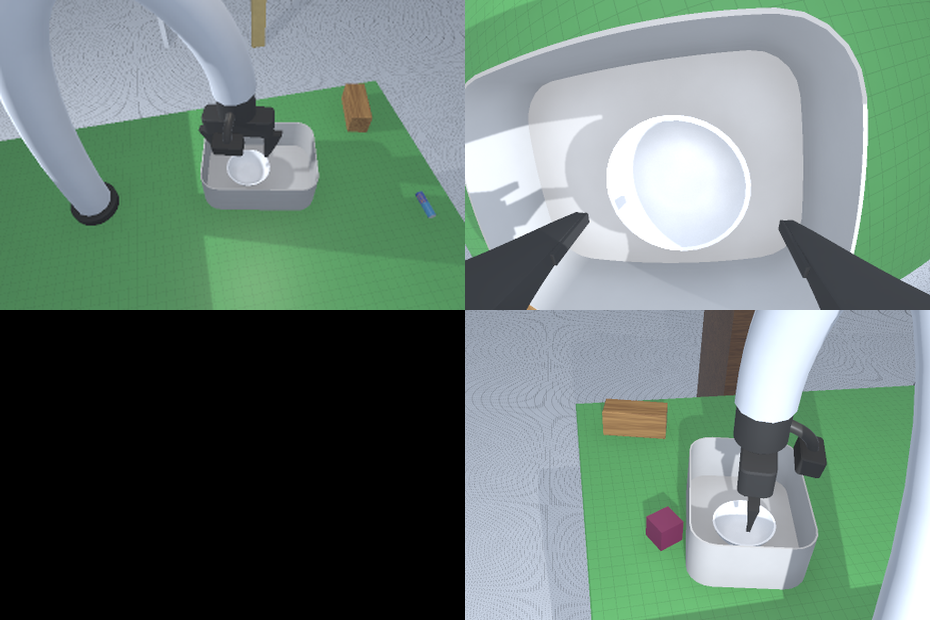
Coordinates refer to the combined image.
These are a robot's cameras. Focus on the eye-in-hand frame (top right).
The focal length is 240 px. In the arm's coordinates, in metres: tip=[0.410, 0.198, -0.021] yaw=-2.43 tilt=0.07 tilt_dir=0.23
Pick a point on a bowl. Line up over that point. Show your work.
Bowl: pixel (678, 182)
Going straight down, the gripper lands at: (694, 175)
Gap right in the picture ≈ -0.011 m
Gap up in the picture ≈ -0.006 m
Picture right, in the arm's axes = (cos(yaw), sin(yaw)) = (cos(-2.43), sin(-2.43)) = (-0.757, -0.653)
Picture up, in the arm's axes = (-sin(yaw), cos(yaw)) = (0.653, -0.757)
Move = gap right * picture right + gap up * picture up = -0.011 * (-0.757, -0.653) + (-0.006) * (0.653, -0.757) = (0.004, 0.012) m
Goal = tip + move = (0.410, 0.198) + (0.004, 0.012) = (0.414, 0.210) m
Distance to move = sqrt(0.004^2 + 0.012^2) = 0.013 m
Lined up already (within 0.02 m)? 0.013 < 0.02, so yes
